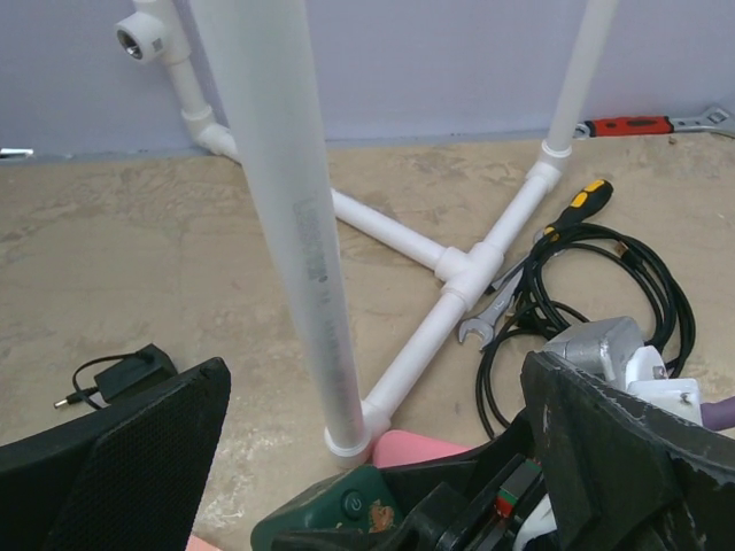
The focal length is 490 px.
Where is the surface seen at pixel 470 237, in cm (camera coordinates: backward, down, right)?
(-51.3, -4.0, 10.9)

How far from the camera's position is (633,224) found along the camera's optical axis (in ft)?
1.699

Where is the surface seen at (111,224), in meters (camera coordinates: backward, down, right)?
(-0.537, -0.053, -0.264)

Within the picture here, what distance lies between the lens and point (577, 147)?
1.940 ft

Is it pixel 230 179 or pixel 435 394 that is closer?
pixel 435 394

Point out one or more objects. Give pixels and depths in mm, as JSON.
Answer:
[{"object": "red-handled wrench", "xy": [670, 123], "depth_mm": 609}, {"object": "small black adapter", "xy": [136, 370], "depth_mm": 397}, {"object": "yellow-handled screwdriver", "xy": [586, 196], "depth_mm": 506}]

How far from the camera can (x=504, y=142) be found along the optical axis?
23.47 inches

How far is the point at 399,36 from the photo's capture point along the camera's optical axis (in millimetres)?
526

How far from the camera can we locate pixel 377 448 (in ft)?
1.143

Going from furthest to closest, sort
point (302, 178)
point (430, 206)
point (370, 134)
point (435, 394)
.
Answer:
point (370, 134), point (430, 206), point (435, 394), point (302, 178)

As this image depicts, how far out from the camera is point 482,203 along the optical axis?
0.540 metres

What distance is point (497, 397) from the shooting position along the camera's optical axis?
411 mm

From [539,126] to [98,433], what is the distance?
642 mm

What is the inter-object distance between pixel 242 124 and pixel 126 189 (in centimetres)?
49.3

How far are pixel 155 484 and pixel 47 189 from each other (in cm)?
56.7

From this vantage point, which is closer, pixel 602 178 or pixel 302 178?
pixel 302 178

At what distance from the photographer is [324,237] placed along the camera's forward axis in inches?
6.65

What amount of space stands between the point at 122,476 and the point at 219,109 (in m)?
0.558
